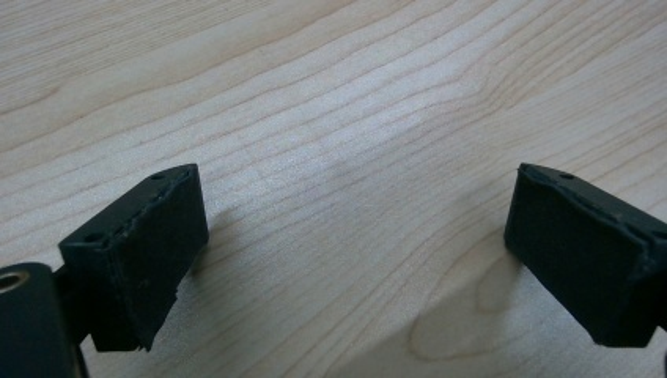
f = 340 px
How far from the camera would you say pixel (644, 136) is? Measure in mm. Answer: about 117 millimetres
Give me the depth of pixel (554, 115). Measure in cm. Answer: about 12.0 centimetres
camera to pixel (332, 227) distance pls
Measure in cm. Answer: about 10.1 centimetres
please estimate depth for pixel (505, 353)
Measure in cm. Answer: about 8.8 centimetres
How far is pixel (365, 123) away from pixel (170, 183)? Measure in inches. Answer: about 2.6 inches
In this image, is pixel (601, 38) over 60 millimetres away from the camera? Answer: yes
